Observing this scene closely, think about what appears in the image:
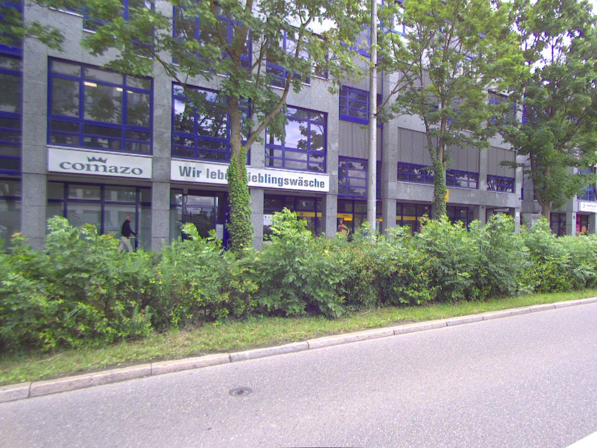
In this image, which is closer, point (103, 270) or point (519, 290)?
point (103, 270)

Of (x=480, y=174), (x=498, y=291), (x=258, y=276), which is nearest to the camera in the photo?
(x=258, y=276)

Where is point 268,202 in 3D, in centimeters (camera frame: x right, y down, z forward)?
(-152, -106, 1887)

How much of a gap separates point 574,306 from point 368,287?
4666 millimetres

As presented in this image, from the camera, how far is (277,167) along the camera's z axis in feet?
53.0

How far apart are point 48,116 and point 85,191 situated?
368cm

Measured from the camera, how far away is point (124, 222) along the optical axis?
53.0ft

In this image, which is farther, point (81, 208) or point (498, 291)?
point (81, 208)

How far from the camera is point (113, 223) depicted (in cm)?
1589

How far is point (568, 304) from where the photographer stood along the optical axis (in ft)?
24.8

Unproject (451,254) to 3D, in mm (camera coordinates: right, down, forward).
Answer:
(3044, 589, 7118)

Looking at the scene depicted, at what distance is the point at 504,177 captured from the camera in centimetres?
2391

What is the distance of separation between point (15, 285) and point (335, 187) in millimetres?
14418

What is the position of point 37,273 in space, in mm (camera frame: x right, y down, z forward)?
(-3014, 549, 4473)

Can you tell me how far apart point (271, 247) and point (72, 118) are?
35.9 ft

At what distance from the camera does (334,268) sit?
19.8 feet

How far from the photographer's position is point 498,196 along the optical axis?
2330 cm

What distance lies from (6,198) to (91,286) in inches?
511

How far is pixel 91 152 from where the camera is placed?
507 inches

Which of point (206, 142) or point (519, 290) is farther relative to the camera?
point (206, 142)

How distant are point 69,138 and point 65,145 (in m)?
0.33

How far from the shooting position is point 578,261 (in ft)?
30.1

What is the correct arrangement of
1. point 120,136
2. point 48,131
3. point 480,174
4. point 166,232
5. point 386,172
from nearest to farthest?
1. point 48,131
2. point 120,136
3. point 166,232
4. point 386,172
5. point 480,174
